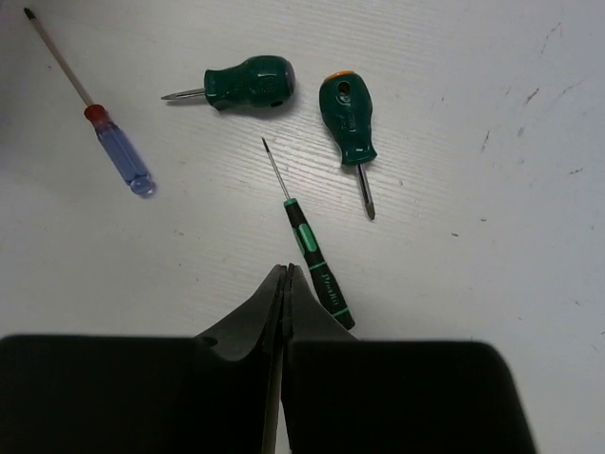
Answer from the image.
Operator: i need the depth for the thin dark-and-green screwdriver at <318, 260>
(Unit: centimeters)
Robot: Roughly 26.0 centimeters.
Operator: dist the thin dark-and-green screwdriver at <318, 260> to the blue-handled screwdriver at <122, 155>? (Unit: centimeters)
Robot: Roughly 16.0 centimeters.
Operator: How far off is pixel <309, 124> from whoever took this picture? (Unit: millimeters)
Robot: Roughly 269 millimeters.
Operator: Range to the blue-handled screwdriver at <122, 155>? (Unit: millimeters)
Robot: Roughly 268 millimeters.
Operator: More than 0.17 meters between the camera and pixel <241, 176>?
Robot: Yep.
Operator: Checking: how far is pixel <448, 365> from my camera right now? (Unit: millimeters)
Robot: Roughly 32 millimeters.
